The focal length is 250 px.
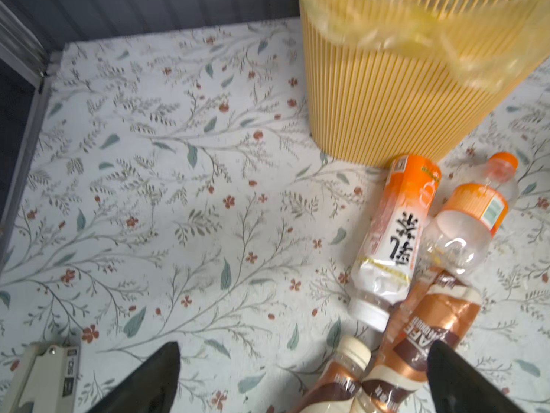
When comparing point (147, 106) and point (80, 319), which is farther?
point (147, 106)

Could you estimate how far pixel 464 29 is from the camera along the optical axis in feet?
0.459

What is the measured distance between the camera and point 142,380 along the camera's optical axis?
0.080 metres

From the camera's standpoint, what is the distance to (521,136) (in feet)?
1.068

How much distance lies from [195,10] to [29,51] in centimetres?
30.2

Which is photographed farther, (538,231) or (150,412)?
(538,231)

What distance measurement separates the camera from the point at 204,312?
0.297m

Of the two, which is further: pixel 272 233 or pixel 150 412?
pixel 272 233

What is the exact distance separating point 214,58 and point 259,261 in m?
0.340

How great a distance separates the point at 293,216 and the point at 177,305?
170 millimetres

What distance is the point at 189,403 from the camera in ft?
0.873

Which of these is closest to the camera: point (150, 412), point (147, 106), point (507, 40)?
point (150, 412)

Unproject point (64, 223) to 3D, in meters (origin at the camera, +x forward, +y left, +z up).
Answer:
(0.363, 0.275, -0.022)

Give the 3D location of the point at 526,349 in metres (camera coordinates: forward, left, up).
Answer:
(0.237, -0.271, -0.145)

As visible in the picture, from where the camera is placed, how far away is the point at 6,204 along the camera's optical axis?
0.440 meters

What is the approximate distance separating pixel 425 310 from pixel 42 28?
714 millimetres

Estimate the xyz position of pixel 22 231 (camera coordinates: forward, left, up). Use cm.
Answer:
(36.7, 32.8, -3.1)

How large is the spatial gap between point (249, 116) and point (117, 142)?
0.200 m

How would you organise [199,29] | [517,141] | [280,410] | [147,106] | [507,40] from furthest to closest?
[199,29]
[147,106]
[517,141]
[280,410]
[507,40]

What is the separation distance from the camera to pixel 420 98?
214 mm

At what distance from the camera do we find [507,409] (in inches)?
2.09

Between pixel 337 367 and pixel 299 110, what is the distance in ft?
1.060

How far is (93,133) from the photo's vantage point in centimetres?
41.5
